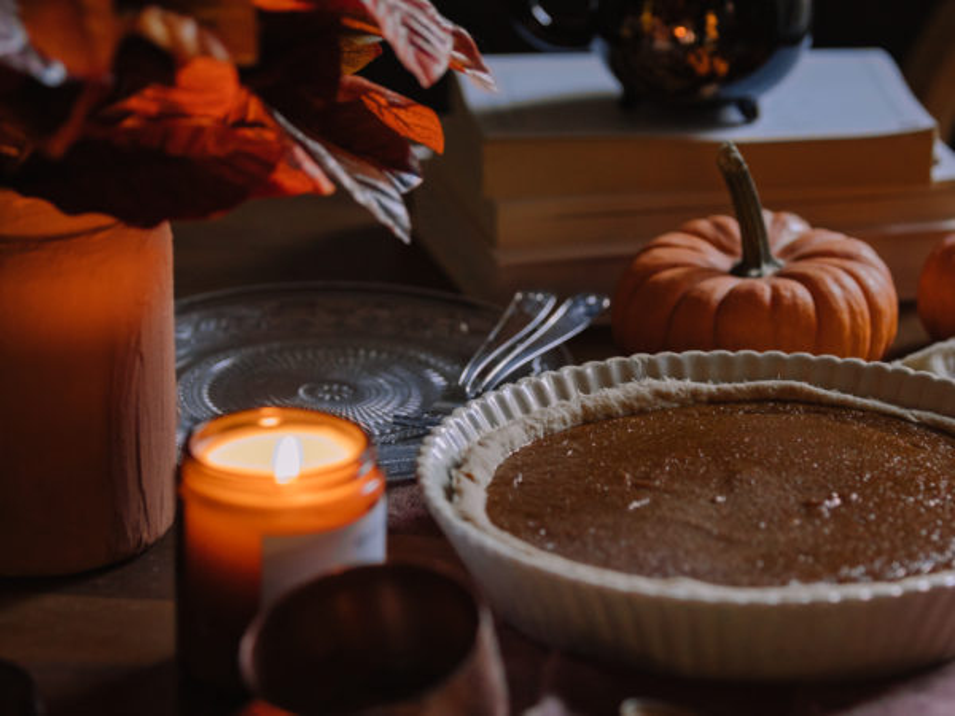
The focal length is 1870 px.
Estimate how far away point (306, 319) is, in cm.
108.5
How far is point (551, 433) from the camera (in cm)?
88.0
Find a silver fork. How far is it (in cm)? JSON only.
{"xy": [513, 350], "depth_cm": 102.0}
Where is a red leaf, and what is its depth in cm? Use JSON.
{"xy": [362, 182], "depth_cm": 77.7}
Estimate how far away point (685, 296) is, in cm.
105.3
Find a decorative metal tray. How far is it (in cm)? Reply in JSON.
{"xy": [331, 355], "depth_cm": 104.1}
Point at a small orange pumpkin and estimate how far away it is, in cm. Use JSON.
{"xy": [755, 284], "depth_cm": 104.6}
